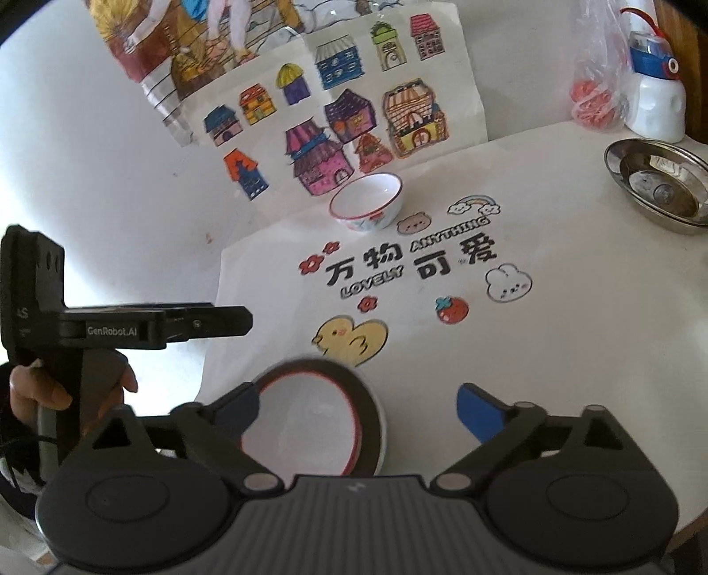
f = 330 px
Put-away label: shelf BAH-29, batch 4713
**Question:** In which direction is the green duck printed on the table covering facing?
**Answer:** The duck is yellow, not green.

**Question:** Estimate the camera's range to the spot at (564, 323). [cm]
**Answer:** 21.1 centimeters.

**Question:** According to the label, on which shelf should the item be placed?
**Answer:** The item should be placed on shelf BAH-29.

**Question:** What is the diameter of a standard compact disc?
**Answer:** A standard compact disc is 12 centimetres in diameter.

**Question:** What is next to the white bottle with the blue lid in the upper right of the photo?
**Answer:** A clear plastic bag with something red inside is next to the bottle.

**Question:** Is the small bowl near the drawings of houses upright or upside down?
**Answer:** The small bowl is upright.

